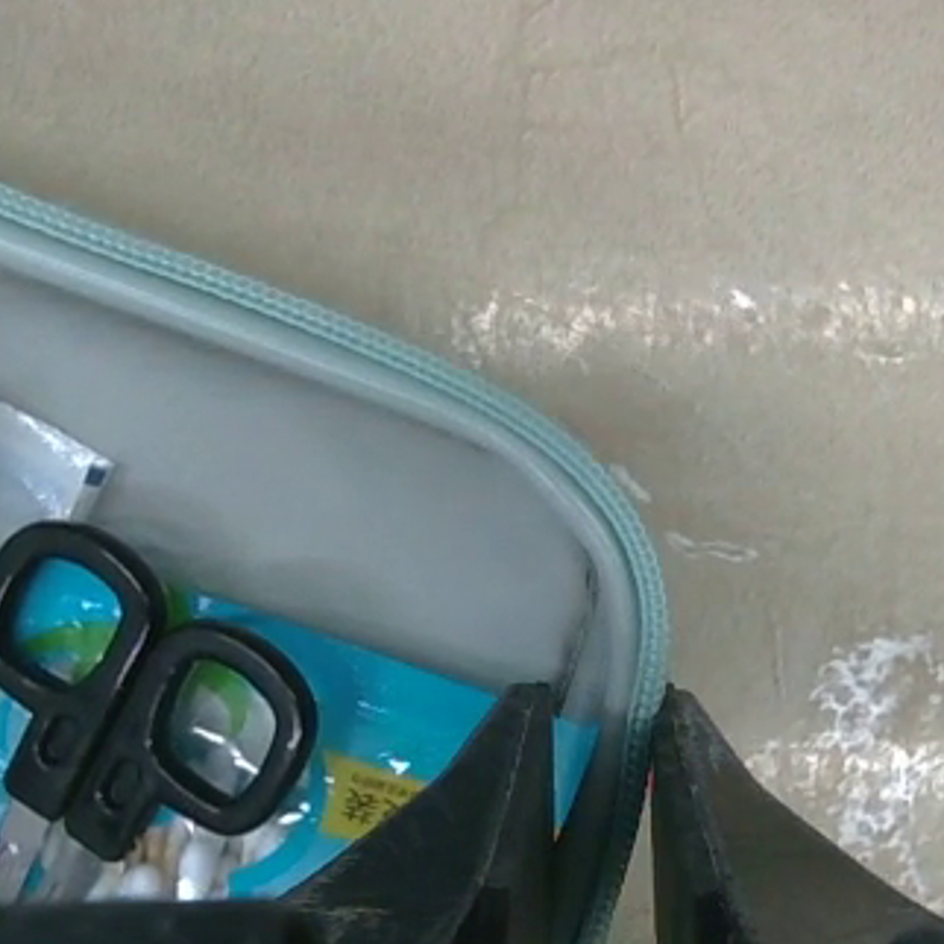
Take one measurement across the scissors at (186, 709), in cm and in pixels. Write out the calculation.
Physical span ≈ 4.6 cm
Opposite edges: (28, 712), (315, 708)
Span in the image = √((315 - 28)² + (712 - 708)²) = 287 px
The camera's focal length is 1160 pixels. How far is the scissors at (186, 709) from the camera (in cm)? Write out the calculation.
Depth = focal length · physical span / span in the image = 1160 · 4.6 / 287 = 18.6 cm
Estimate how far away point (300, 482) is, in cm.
19.5
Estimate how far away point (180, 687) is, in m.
0.186
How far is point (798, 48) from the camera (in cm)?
20.2
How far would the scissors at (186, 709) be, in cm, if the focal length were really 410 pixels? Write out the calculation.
Depth = focal length · physical span / span in the image = 410 · 4.6 / 287 = 6.6 cm
